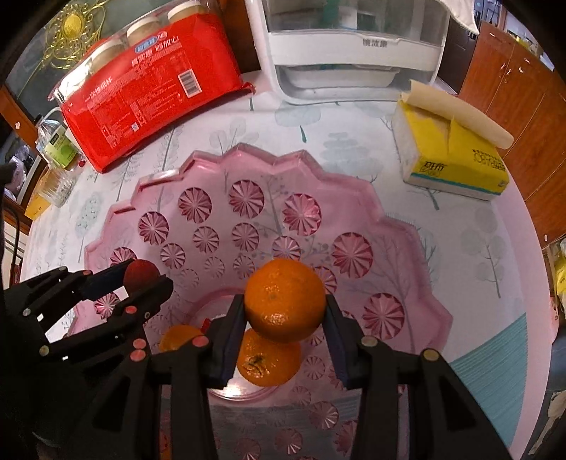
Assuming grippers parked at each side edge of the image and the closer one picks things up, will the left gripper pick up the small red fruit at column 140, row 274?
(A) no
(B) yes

B

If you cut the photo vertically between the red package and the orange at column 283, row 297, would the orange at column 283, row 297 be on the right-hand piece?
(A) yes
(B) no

A

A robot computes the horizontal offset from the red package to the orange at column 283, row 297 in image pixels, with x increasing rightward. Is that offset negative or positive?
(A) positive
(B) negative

A

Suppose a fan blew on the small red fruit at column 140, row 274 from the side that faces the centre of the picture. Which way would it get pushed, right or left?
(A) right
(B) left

B

